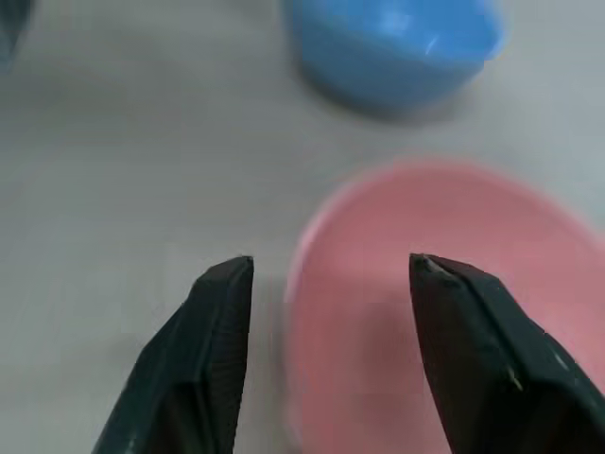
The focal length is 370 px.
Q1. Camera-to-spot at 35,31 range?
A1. approx. 0.187 meters

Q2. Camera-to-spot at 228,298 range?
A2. approx. 0.073 meters

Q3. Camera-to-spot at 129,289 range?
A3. approx. 0.137 meters

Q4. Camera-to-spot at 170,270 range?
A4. approx. 0.145 meters

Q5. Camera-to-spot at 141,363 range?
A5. approx. 0.062 meters

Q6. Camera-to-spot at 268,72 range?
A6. approx. 0.218 meters

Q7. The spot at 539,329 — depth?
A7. approx. 0.063 meters

